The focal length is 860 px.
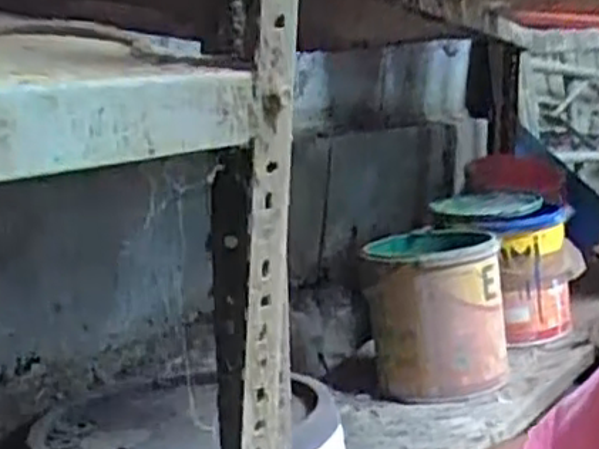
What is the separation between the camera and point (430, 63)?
1820 mm

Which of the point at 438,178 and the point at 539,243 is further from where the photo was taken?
the point at 438,178

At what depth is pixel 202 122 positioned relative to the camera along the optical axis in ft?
1.333

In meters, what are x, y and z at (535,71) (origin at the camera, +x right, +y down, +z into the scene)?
(0.562, -0.364, 2.023)

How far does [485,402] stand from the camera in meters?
1.073

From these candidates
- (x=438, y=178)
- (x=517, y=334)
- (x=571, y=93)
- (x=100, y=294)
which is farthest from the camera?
(x=571, y=93)

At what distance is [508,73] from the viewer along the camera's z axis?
188.7 centimetres

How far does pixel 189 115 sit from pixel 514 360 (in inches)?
36.61

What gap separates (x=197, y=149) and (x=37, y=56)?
5.03 inches

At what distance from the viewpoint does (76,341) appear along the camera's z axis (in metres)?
1.084

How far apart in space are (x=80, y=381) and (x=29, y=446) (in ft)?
0.791

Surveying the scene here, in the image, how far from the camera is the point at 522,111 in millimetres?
1979

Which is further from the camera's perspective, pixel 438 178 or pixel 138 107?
pixel 438 178

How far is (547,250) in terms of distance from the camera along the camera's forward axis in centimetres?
131.0

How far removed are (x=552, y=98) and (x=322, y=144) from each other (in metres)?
0.920

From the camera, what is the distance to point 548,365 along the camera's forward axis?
1.204 metres

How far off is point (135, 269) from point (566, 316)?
0.693 meters

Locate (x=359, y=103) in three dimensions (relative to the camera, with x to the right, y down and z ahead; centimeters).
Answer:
(11.0, -22.4, 157.9)

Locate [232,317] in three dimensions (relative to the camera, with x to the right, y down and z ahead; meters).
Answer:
(-0.043, 0.060, 0.553)

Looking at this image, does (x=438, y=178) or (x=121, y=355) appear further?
(x=438, y=178)

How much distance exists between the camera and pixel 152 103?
0.376 meters

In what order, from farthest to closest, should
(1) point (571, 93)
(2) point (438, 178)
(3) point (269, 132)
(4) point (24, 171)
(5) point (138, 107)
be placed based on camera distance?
(1) point (571, 93) > (2) point (438, 178) > (3) point (269, 132) > (5) point (138, 107) > (4) point (24, 171)

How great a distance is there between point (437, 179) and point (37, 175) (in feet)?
5.070
